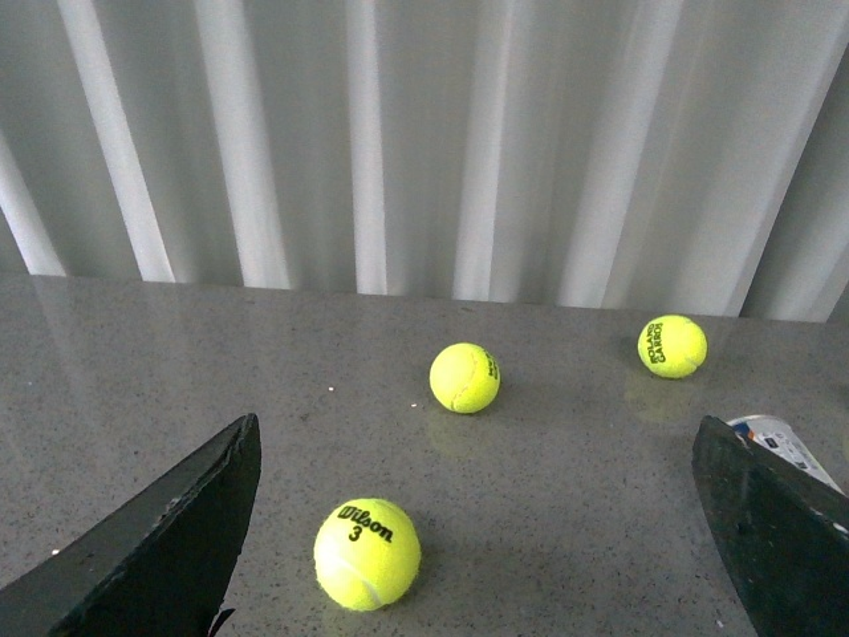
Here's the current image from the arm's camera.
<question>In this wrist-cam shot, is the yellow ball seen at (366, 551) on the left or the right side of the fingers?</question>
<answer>Left, I think.</answer>
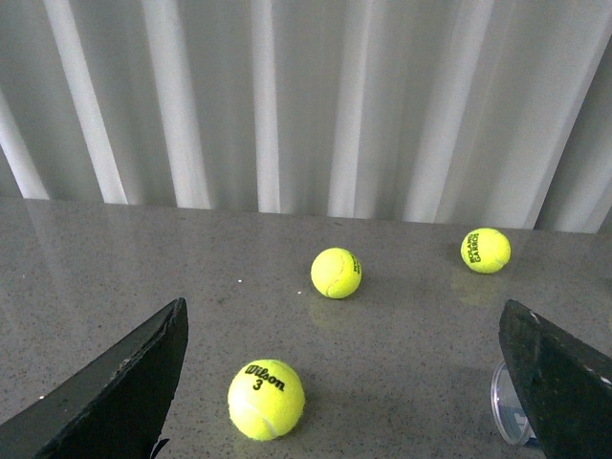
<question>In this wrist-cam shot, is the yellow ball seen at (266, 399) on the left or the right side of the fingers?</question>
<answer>Left, I think.</answer>
